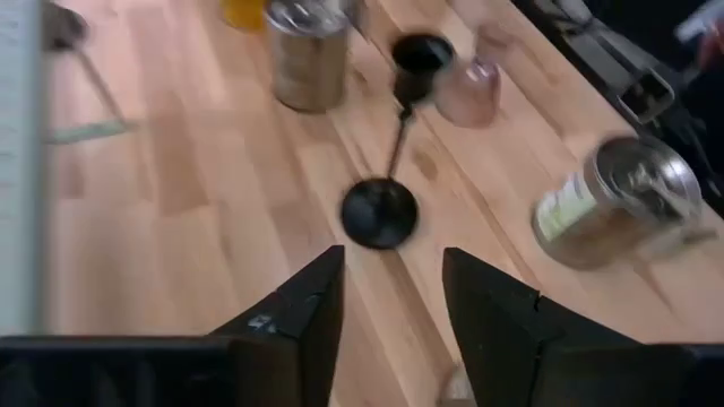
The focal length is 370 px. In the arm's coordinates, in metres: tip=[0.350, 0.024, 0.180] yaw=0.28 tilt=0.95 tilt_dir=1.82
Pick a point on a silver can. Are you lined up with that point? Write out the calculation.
Silver can: at (629, 198)
Going straight down, the gripper lands at: (369, 376)
Gap right in the image ≈ 0.174 m
Gap up in the image ≈ 0.097 m
Image right, in the arm's axes = (cos(yaw), sin(yaw)) = (cos(0.28), sin(0.28)) = (0.961, 0.276)
Image up, in the arm's axes = (-sin(yaw), cos(yaw)) = (-0.276, 0.961)
Move = gap right × image right + gap up × image up = 0.174 × (0.961, 0.276) + 0.097 × (-0.276, 0.961) = (0.140, 0.141) m
Goal = tip + move = (0.350, 0.024) + (0.140, 0.141) = (0.490, 0.165) m
Length of the move = √(0.140² + 0.141²) = 0.199 m
Lined up (within 0.02 m)? 0.199 ≥ 0.02, so no
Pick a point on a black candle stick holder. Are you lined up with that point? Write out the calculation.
Black candle stick holder: at (380, 210)
Going straight down, the gripper lands at: (369, 376)
Gap right in the image ≈ 0.011 m
Gap up in the image ≈ 0.127 m
Image right, in the arm's axes = (cos(yaw), sin(yaw)) = (cos(0.28), sin(0.28)) = (0.961, 0.276)
Image up, in the arm's axes = (-sin(yaw), cos(yaw)) = (-0.276, 0.961)
Move = gap right × image right + gap up × image up = 0.011 × (0.961, 0.276) + 0.127 × (-0.276, 0.961) = (-0.024, 0.125) m
Goal = tip + move = (0.350, 0.024) + (-0.024, 0.125) = (0.326, 0.149) m
Length of the move = √((-0.024)² + 0.125²) = 0.127 m
Lined up (within 0.02 m)? 0.127 ≥ 0.02, so no
